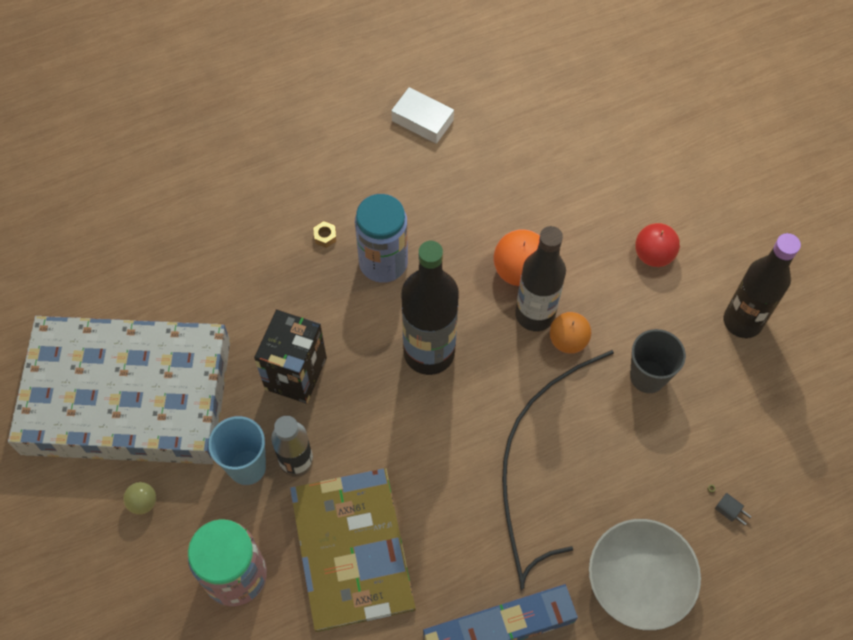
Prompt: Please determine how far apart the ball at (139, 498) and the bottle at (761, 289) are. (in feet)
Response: 2.9 feet

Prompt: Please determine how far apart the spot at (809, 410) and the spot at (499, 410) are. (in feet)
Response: 1.5 feet

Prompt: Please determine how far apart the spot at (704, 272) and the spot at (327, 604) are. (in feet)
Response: 2.4 feet

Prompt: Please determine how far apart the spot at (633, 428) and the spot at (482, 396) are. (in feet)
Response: 0.7 feet

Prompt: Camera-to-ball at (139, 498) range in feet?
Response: 5.0 feet

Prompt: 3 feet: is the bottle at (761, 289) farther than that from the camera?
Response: yes

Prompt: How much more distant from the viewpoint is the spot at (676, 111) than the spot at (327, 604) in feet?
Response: 1.2 feet

